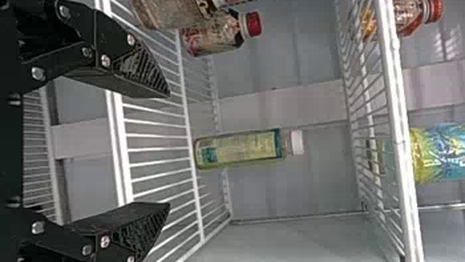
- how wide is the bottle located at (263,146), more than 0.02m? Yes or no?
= yes
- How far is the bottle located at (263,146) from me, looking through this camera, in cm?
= 44.5
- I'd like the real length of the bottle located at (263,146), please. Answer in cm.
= 17.9
